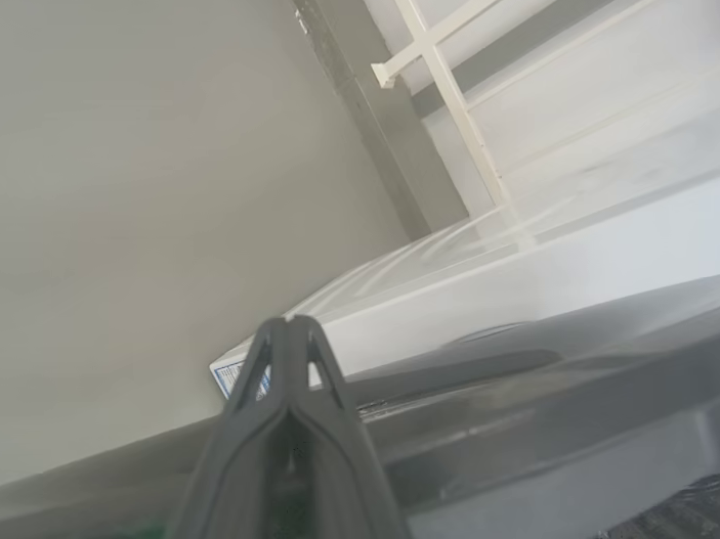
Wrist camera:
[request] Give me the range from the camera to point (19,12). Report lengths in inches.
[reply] 24.6 in
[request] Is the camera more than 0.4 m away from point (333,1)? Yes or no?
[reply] yes
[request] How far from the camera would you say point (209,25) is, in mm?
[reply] 876 mm
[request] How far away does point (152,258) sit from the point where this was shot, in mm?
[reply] 697 mm
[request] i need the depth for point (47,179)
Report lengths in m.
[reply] 0.607 m
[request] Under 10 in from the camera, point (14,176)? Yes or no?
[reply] no
